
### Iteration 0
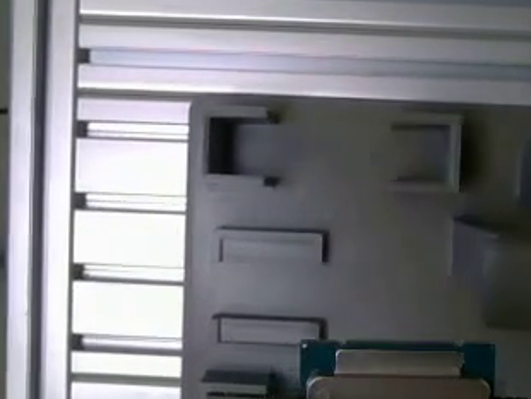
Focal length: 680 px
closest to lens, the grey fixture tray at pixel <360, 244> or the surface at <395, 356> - The surface at <395, 356>
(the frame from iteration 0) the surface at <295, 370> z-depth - 14 inches

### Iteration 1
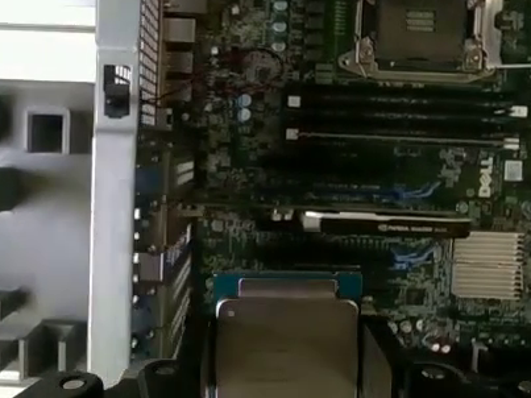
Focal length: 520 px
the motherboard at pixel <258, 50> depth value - 13 inches
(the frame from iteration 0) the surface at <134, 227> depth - 15 inches
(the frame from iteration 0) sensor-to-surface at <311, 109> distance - 14 inches
